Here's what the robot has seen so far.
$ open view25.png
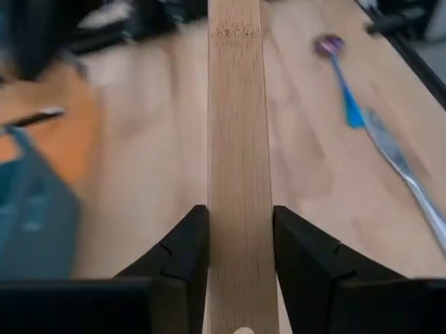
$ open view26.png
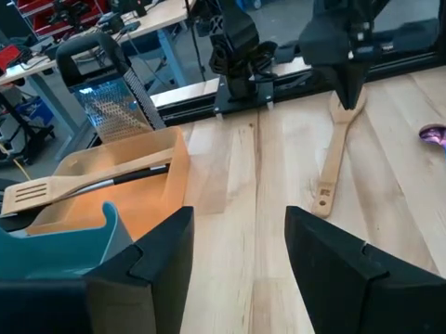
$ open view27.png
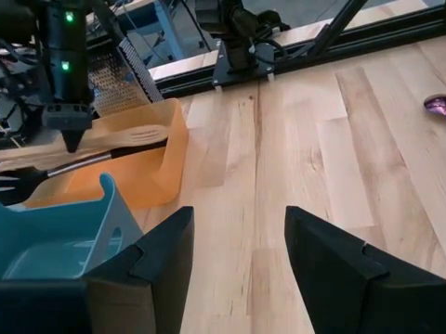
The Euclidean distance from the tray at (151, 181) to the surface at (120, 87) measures nine inches.
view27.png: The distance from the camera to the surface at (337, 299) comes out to three inches.
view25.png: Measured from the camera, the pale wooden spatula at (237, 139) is four inches away.
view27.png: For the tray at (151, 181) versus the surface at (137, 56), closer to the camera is the tray at (151, 181).
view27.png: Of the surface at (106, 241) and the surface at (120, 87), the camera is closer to the surface at (106, 241).
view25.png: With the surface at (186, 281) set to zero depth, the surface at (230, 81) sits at two inches.
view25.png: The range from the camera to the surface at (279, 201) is fourteen inches.
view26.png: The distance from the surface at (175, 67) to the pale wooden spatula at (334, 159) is eighty inches.
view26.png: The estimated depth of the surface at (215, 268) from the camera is fifteen inches.
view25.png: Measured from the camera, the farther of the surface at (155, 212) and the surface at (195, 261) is the surface at (155, 212).
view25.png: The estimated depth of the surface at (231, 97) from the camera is four inches.
